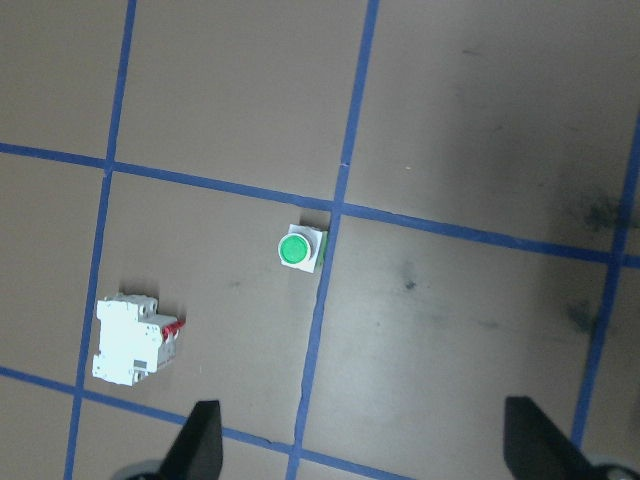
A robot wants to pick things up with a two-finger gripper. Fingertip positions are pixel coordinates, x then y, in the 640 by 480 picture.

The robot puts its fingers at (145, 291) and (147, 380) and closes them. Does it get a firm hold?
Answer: Yes

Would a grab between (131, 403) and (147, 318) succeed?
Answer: No

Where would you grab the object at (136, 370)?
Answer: [[138, 290], [148, 380]]

